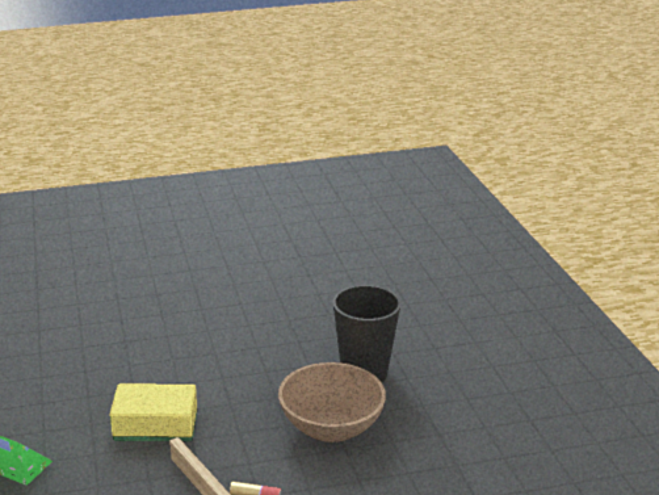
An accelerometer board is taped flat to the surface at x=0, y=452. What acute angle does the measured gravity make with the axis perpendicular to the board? ~90°
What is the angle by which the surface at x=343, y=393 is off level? ~51°
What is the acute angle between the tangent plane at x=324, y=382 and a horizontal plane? ~59°
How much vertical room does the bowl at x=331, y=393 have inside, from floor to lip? ~0.044 m
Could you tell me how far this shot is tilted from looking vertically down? ~61°
